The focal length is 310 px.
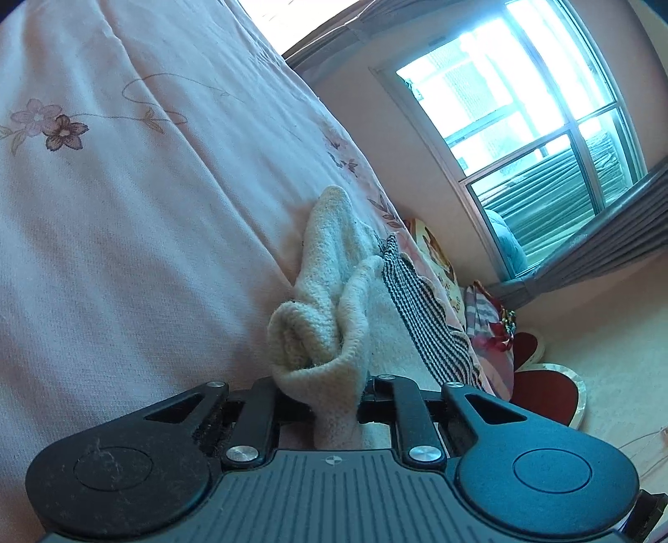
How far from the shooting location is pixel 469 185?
5.791 feet

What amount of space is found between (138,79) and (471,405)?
0.230 metres

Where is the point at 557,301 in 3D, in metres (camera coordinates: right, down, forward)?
(1.657, 0.091, 1.886)

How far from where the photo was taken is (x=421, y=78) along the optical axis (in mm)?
1560

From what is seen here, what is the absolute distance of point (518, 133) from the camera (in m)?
1.580

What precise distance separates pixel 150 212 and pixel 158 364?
0.065m

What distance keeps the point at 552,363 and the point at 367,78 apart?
6.887 ft

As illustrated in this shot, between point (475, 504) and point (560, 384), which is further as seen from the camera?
point (560, 384)

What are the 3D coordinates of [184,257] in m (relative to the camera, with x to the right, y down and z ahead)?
(-0.064, -0.013, 0.122)

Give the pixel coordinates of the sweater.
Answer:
[322,267]

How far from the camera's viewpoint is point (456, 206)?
1.791m

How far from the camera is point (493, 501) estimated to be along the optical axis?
4.3 cm

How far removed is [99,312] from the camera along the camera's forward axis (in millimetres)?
83

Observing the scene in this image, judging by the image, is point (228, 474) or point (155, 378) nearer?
point (228, 474)

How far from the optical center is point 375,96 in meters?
1.547

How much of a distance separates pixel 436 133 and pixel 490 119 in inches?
16.50

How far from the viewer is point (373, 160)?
1.729m
